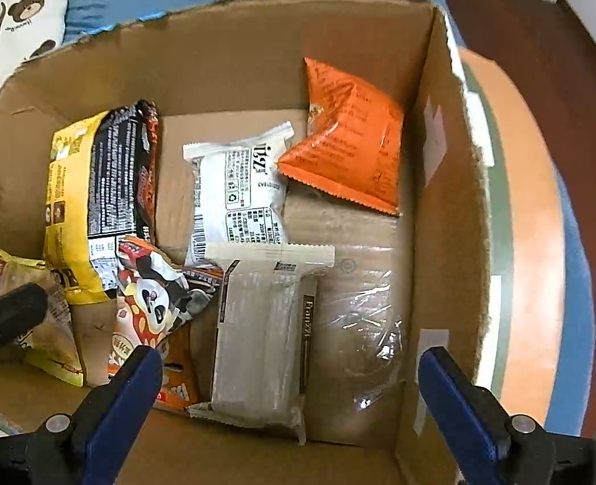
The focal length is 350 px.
Looking at this photo, what's the depth of the yellow chicken-feet pack near x=57, y=333? Answer: 22.7 cm
Looking at this photo, what's the depth of the grey bar near x=263, y=339? Answer: 19.4 cm
Looking at this photo, what's the depth of the white pack near x=234, y=191? Answer: 22.2 cm
Looking at this photo, what's the depth of the open cardboard box near x=451, y=265? Answer: 15.0 cm
Looking at this photo, what's the depth of the yellow-and-black bag near x=92, y=196? Answer: 23.3 cm
Looking at this photo, what's the depth of the panda pack near x=149, y=311? Answer: 20.7 cm
How much distance separates the camera from pixel x=164, y=277? Answer: 20.9 cm
Distance of pixel x=98, y=312 from the lens? Answer: 25.1 cm
